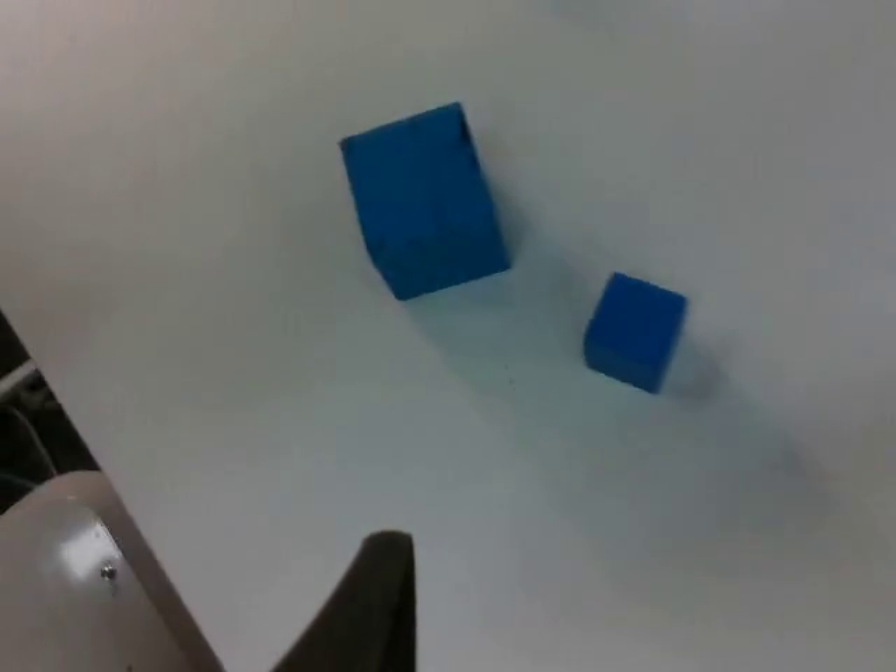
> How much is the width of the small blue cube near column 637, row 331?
0.032 meters.
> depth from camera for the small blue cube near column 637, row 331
0.305 meters.
